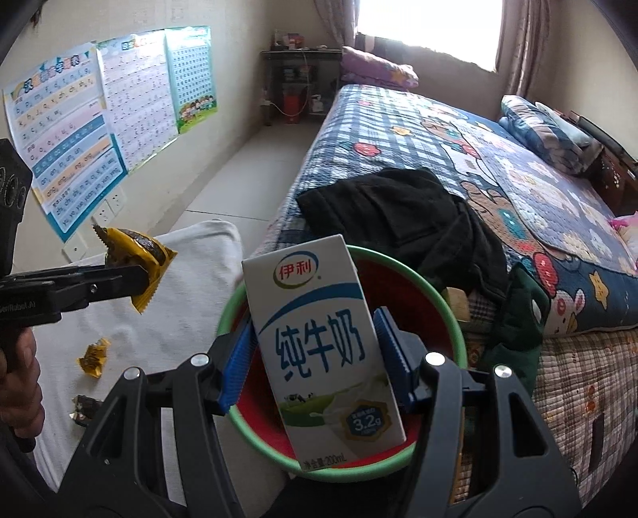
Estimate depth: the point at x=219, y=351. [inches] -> Looks like 3.2 inches.
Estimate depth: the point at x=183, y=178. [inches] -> Looks like 44.4 inches.
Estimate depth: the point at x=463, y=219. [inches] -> Looks like 14.2 inches.
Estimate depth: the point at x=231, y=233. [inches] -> Looks like 17.4 inches.
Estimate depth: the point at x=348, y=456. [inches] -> Looks like 3.1 inches.
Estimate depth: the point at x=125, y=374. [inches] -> Looks like 2.3 inches.
